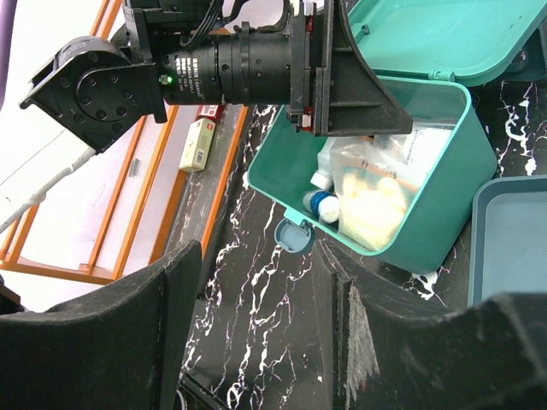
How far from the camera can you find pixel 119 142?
2.435ft

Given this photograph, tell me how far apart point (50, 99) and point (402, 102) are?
30.2 centimetres

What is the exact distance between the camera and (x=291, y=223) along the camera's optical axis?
357 mm

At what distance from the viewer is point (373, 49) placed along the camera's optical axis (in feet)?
1.282

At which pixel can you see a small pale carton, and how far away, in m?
(197,143), 0.718 m

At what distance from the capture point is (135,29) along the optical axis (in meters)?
0.227

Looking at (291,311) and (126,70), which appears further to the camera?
(291,311)

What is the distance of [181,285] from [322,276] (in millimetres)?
50

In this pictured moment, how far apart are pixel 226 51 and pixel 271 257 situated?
32.9cm

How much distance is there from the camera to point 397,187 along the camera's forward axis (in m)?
0.318

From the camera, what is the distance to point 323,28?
0.234 meters

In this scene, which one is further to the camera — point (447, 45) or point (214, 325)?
point (214, 325)

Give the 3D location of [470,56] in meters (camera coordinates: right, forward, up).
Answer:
(0.177, 0.300, 0.137)

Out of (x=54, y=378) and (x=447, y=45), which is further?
(x=447, y=45)

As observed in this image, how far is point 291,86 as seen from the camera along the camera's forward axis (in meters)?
0.251

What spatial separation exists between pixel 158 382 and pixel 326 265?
6.1 centimetres

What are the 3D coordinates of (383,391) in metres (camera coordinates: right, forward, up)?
(0.022, 0.069, -0.038)

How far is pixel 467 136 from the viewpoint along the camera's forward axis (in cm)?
26.6
